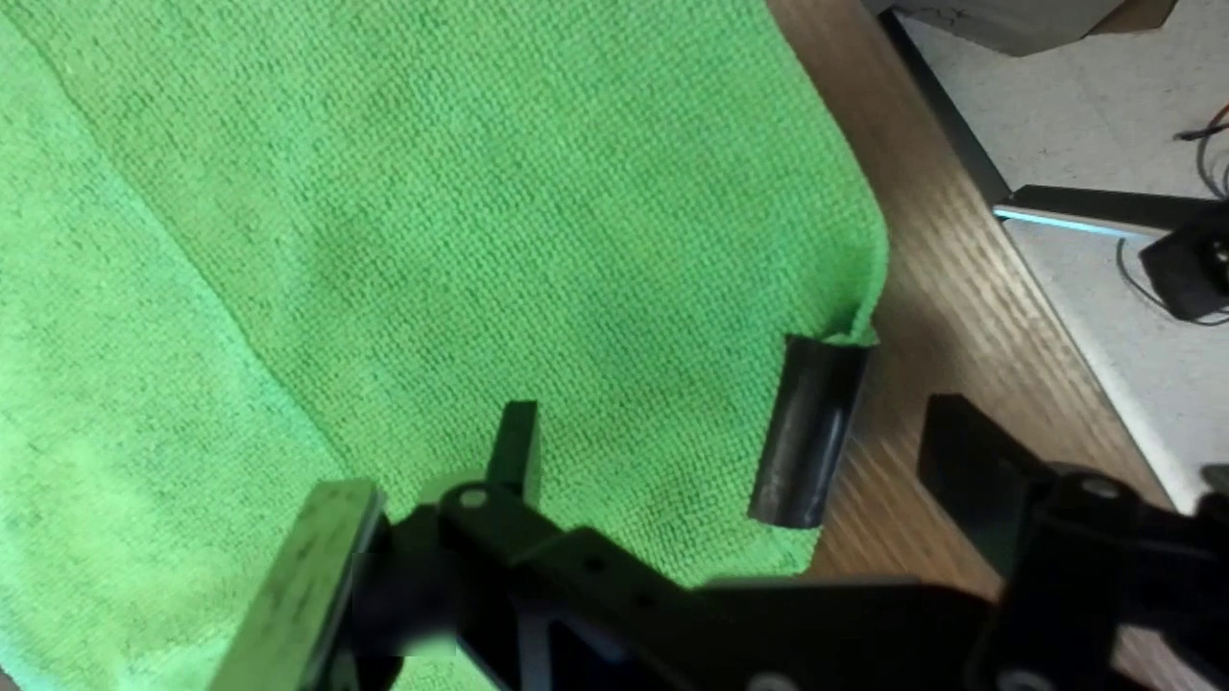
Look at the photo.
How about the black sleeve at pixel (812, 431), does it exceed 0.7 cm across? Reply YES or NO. YES
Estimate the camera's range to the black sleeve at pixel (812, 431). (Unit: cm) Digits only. 16.1
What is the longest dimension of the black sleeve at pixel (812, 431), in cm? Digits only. 4.5
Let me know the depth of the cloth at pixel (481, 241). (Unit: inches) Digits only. 6.8
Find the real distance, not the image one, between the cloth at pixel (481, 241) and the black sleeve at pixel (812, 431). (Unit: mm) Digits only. 91
